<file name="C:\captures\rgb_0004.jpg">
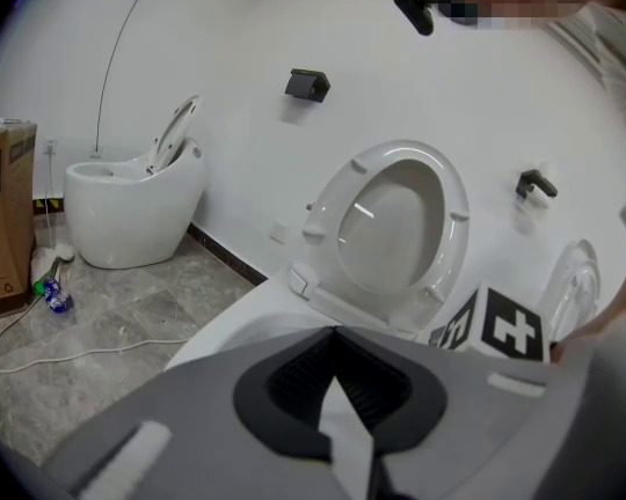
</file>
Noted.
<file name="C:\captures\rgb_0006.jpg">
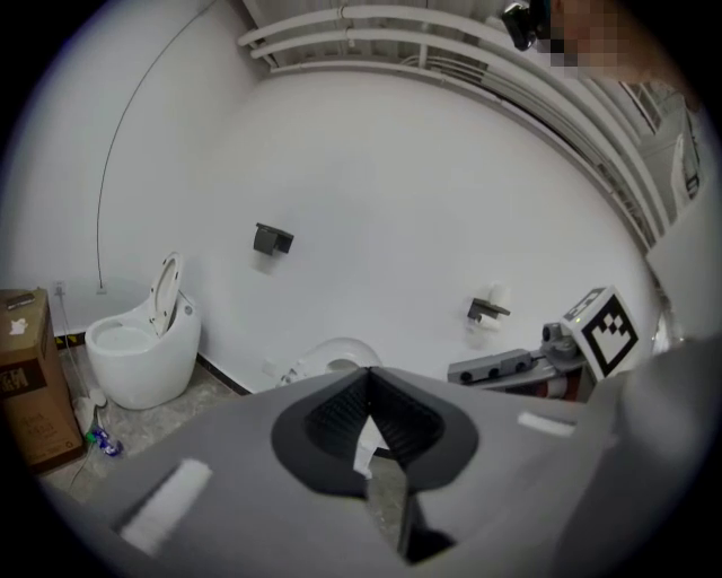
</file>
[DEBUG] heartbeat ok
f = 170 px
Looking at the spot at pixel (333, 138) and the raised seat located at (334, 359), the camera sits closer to the raised seat located at (334, 359).
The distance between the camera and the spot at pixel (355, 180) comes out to 0.778 meters.
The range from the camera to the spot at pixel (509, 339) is 0.730 meters.
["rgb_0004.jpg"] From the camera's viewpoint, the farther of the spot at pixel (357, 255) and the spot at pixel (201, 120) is the spot at pixel (201, 120).
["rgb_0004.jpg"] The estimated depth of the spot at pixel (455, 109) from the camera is 0.468 meters.
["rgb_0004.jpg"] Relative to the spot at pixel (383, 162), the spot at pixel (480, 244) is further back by 0.195 meters.
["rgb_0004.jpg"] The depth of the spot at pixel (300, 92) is 0.602 meters.
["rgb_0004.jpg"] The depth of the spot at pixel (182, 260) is 0.864 meters.
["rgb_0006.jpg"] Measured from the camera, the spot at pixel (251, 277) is 0.861 meters away.
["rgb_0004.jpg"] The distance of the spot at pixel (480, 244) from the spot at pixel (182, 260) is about 1.469 meters.
